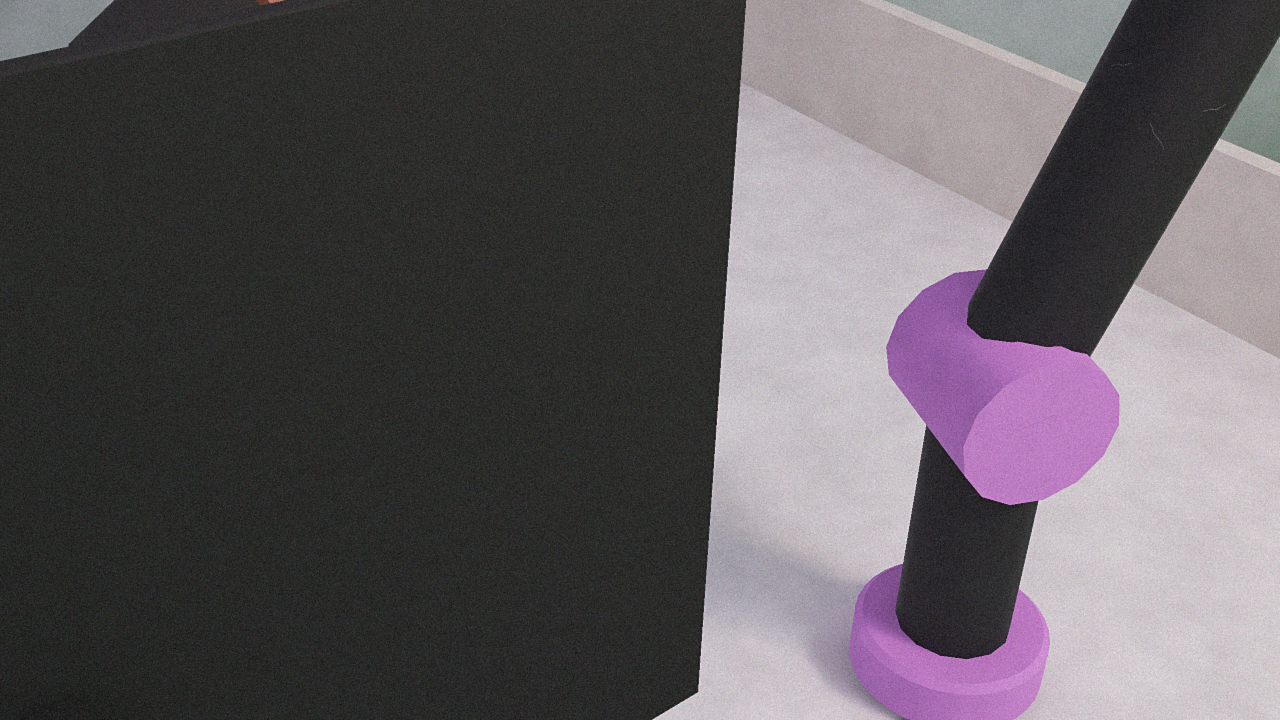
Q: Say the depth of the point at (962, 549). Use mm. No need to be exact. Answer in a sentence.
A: Seen from the camera, the point at (962, 549) lies at a depth of 734 millimetres.
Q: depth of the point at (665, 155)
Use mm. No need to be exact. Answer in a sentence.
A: The point at (665, 155) has a depth from the camera of 466 millimetres.
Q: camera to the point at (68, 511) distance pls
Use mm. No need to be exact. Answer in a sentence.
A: The distance from the camera to the point at (68, 511) is 381 millimetres.
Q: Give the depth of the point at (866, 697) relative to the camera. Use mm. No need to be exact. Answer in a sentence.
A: Relative to the camera, the point at (866, 697) sits at a depth of 796 millimetres.
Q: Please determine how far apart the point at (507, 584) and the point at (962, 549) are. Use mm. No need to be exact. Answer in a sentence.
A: The distance from the point at (507, 584) to the point at (962, 549) is 307 millimetres.
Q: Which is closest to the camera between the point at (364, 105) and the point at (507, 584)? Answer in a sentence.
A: Measured from the camera, the closer of the point at (364, 105) and the point at (507, 584) is the point at (364, 105).
